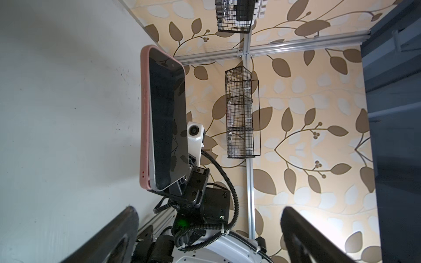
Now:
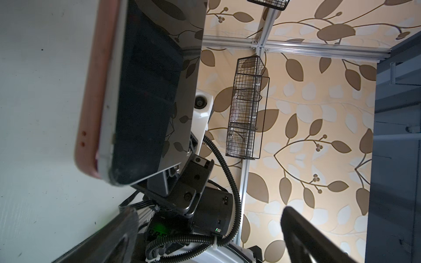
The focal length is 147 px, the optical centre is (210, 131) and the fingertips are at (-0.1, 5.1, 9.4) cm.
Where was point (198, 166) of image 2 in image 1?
[198, 174]
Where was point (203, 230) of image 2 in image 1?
[213, 219]
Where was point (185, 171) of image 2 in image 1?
[190, 178]
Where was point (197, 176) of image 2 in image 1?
[199, 181]
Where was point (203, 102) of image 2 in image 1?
[196, 130]
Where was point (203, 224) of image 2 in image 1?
[211, 214]
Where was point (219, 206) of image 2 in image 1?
[221, 200]
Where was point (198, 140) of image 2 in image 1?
[196, 157]
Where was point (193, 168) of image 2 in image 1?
[195, 176]
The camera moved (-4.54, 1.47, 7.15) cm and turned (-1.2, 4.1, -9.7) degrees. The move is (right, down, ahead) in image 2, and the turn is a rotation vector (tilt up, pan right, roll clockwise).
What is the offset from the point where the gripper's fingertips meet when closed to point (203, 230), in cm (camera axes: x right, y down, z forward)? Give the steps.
In image 1: (213, 219)
Lens distortion: small
Without the rotation = (213, 219) rotated by (1.2, -4.1, 9.7) degrees = (188, 214)
Shift in y = 214 − 230 = -16 px
Pixels from centre = 214 − 131 = 83 px
Depth = (focal length × move down − pixels from centre × move ahead) / shift = (147 × 1.47 − 83 × 7.15) / (-16) = (216.09 − 593.45) / (-16) = -377.36 / (-16) = 23.6 cm
Right of the camera ≈ -1.1 cm
Down from the camera ≈ 14.8 cm
From the fingertips = (right, down, depth) − fingertips = (-1.1, 14.8, 23.6) − (-0.1, 5.1, 9.4) = (-1.0, 9.7, 14.2) cm
Between the fingers? no
